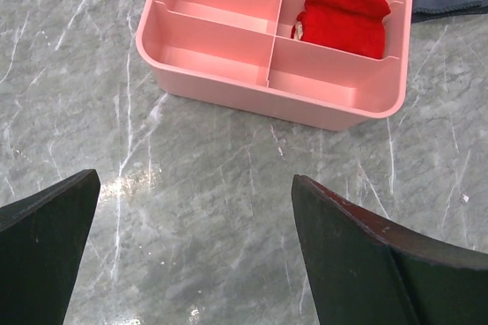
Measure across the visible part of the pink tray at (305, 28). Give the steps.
True size ≈ 24.2 cm
Edge pixels: (138, 28), (409, 28)
Apparent size = 409 − 138 = 271 px
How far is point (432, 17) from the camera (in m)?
0.408
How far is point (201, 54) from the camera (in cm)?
37.6
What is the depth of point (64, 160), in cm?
34.5
